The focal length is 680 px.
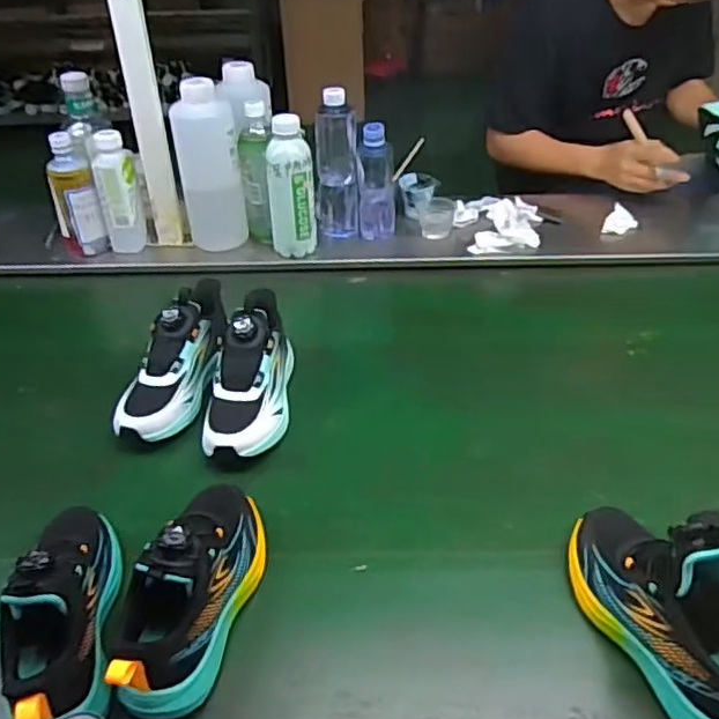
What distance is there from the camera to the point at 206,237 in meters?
1.096

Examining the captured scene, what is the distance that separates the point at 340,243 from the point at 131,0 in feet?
1.443

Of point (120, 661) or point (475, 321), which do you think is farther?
point (475, 321)

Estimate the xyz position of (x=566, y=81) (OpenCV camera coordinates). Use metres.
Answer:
(0.385, -0.516, 1.278)

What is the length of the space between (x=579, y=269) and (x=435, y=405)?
1.207 feet

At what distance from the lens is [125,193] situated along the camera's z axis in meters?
1.029

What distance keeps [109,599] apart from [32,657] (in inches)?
2.95

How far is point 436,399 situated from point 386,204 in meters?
0.352

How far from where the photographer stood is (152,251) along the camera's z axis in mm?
1087

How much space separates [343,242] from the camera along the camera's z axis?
3.641 ft

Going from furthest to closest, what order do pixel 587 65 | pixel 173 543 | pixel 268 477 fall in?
pixel 587 65 > pixel 268 477 > pixel 173 543

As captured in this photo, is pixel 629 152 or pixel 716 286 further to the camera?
pixel 629 152

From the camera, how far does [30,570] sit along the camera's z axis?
52.1 centimetres

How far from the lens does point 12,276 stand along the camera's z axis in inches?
58.63

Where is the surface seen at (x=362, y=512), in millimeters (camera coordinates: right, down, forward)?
(3, 159, 709)

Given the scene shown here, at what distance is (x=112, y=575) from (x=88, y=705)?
0.389 ft

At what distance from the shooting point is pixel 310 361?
1066mm

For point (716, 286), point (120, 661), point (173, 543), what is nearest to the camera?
point (120, 661)

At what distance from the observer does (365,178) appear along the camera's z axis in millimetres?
1045

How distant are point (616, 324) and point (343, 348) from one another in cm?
42.5

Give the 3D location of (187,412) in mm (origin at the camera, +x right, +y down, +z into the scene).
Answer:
(-198, 61, 785)

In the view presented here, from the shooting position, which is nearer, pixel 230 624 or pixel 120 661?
pixel 120 661

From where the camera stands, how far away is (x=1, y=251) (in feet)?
4.338
